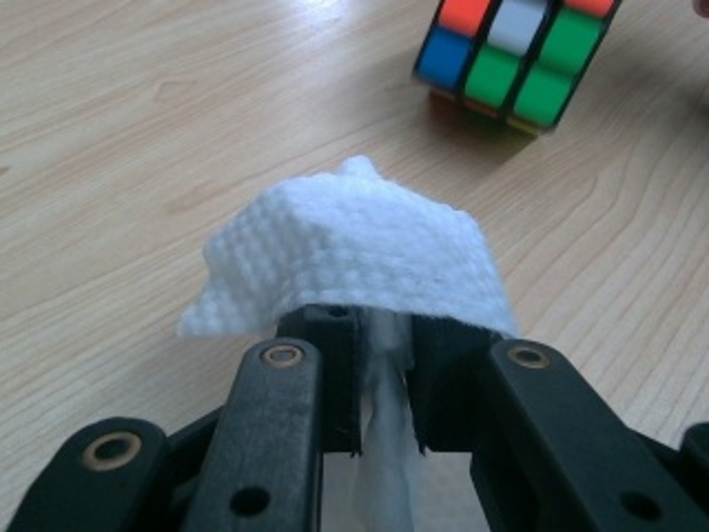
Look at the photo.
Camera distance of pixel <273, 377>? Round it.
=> 7 cm.
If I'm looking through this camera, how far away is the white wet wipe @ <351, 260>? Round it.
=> 9 cm.
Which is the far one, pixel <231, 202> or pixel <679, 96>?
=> Pixel <679, 96>.
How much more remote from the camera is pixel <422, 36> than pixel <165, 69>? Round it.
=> 4 cm.
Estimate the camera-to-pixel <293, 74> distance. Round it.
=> 22 cm.
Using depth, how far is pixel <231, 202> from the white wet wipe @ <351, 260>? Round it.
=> 10 cm.
